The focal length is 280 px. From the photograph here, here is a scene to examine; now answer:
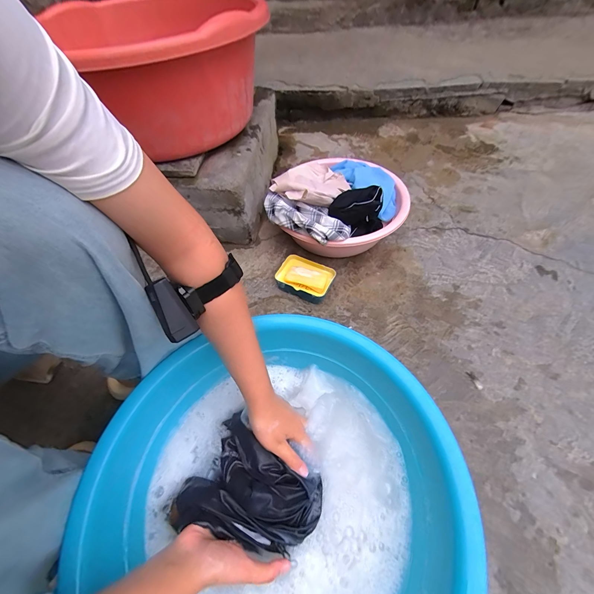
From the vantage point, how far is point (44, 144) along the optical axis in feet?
0.638

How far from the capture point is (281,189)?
27.27 inches

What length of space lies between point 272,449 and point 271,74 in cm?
146.5

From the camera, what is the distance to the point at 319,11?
1339 millimetres

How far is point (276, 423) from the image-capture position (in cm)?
38.4

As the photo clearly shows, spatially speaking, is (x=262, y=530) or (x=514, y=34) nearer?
(x=262, y=530)

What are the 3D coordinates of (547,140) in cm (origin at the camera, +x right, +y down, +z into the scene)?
(88.9, -55.4, 98.8)

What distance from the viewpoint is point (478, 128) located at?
1.078 metres

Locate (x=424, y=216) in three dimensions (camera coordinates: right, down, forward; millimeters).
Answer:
(378, -237, 823)

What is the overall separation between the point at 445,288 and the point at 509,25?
4.793 ft

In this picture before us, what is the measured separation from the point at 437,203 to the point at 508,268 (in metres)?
0.290

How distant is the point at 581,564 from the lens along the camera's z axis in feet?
1.261

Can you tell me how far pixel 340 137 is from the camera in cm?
111.4

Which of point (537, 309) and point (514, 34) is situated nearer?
point (537, 309)

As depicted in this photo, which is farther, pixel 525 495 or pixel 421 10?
pixel 421 10

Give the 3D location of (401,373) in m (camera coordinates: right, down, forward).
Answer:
(0.146, 0.107, 0.389)

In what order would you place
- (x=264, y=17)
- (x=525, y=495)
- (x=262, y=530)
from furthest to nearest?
(x=264, y=17)
(x=525, y=495)
(x=262, y=530)

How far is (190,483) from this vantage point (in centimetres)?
39.5

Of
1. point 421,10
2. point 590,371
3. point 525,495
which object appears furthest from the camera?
point 421,10

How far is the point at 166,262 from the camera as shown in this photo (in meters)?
0.309

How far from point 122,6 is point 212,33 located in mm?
515

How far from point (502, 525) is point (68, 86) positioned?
707 mm

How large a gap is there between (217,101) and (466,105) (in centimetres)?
103.5
